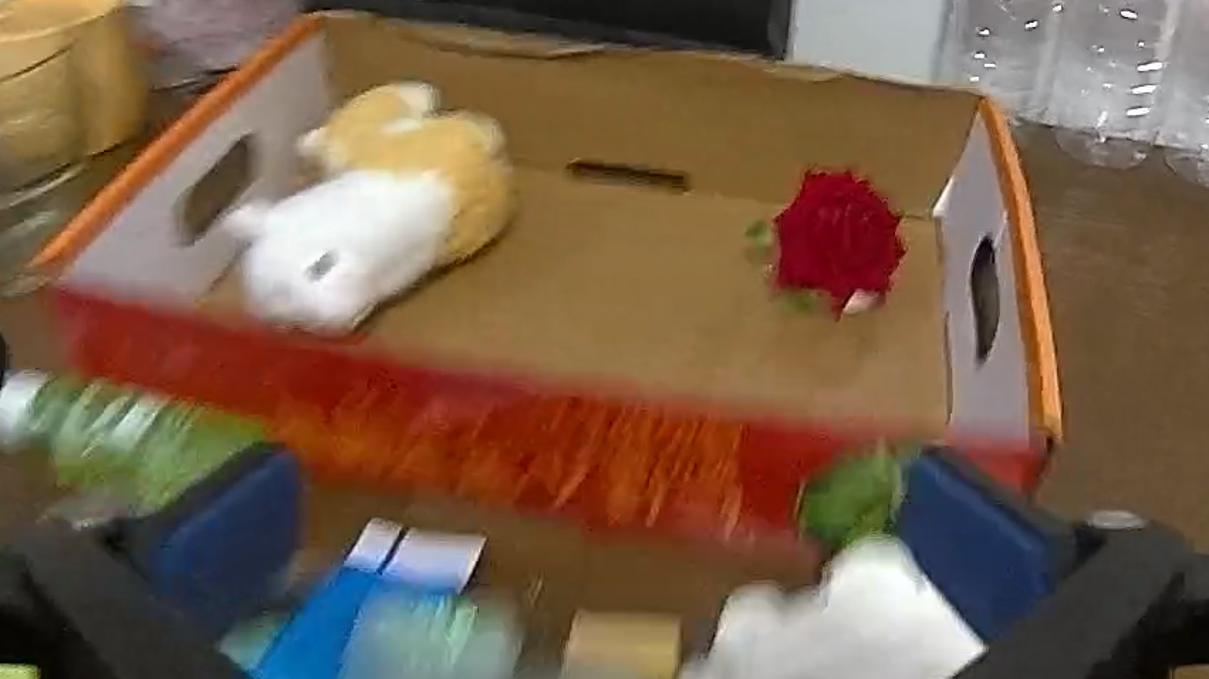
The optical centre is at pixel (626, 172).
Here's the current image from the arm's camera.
Input: position of the yellow-and-white plush toy wrt camera, x right, y down, z forward, units inches?
Output: (-3.1, -0.1, 16.1)
